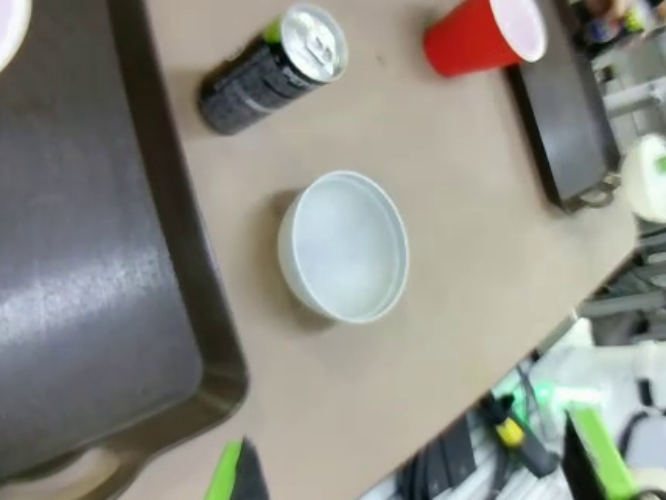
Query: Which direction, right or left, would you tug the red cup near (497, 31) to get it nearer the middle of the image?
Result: left
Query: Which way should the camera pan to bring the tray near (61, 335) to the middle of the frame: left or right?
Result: left
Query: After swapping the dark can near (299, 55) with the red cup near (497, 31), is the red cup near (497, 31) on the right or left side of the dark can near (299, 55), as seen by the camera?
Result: left
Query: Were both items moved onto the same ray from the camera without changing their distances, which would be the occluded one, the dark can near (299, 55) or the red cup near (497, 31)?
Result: the red cup
